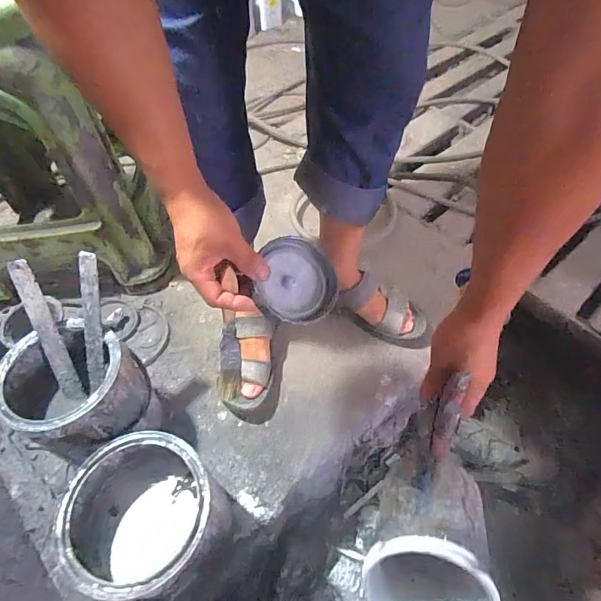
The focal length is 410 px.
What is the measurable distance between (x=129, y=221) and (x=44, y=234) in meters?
0.144

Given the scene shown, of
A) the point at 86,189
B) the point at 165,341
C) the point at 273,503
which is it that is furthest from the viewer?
the point at 165,341

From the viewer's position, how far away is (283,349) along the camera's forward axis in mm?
785

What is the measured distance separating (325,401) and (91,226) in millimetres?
532

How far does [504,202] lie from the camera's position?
339 millimetres

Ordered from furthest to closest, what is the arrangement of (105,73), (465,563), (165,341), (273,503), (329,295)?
(165,341), (273,503), (329,295), (105,73), (465,563)

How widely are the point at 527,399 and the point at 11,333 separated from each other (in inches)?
40.63

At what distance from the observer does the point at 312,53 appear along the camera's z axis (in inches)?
23.07

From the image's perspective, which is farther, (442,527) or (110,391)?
(110,391)

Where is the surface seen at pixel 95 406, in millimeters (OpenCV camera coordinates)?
(-259, 134, 523)

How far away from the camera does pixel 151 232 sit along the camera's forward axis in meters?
0.846

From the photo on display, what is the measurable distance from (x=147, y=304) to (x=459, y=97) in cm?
152.1

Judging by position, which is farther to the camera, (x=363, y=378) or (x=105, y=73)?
(x=363, y=378)

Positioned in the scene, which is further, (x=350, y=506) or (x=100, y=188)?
(x=350, y=506)

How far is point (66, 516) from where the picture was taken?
0.452m

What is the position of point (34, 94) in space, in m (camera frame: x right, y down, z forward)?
(-0.377, -0.292, 0.584)

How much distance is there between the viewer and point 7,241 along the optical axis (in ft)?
2.427

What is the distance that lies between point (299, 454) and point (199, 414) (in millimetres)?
190

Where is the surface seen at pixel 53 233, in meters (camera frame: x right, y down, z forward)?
(-0.440, -0.120, 0.736)

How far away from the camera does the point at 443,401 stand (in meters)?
0.430

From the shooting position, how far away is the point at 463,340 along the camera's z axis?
0.424 meters

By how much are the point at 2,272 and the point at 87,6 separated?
68.8 centimetres

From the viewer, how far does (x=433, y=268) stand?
3.146 ft
